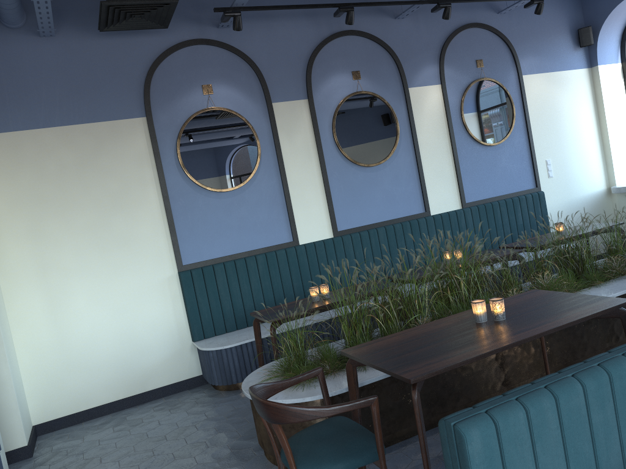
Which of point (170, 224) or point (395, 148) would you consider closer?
point (170, 224)

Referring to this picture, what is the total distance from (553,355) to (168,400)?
3391mm

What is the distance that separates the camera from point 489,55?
6865 millimetres

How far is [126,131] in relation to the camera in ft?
16.9

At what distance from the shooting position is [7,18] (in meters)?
4.58

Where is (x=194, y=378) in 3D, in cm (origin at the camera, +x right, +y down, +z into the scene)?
(-116, 142, 533)

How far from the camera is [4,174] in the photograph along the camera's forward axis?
4.74 metres

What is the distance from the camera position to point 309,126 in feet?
19.3

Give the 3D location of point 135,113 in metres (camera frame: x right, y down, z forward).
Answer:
(-1.69, -1.16, 5.17)

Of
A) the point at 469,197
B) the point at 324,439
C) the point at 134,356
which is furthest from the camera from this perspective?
the point at 469,197

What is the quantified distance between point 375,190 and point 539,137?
103 inches

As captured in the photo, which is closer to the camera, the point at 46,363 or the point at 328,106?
the point at 46,363

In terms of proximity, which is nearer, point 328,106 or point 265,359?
point 265,359

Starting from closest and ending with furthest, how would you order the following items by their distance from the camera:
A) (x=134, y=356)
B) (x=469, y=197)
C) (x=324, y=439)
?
(x=324, y=439), (x=134, y=356), (x=469, y=197)

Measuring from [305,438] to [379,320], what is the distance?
1.38 meters

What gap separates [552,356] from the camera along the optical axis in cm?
390

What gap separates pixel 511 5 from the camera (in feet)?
22.0

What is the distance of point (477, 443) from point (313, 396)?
185cm

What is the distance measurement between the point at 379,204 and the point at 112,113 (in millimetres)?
2981

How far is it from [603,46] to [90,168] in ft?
22.4

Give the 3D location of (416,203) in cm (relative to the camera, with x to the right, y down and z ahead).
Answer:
(122, -36, 640)

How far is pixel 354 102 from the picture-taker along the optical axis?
6083mm

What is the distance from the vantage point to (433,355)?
262 cm
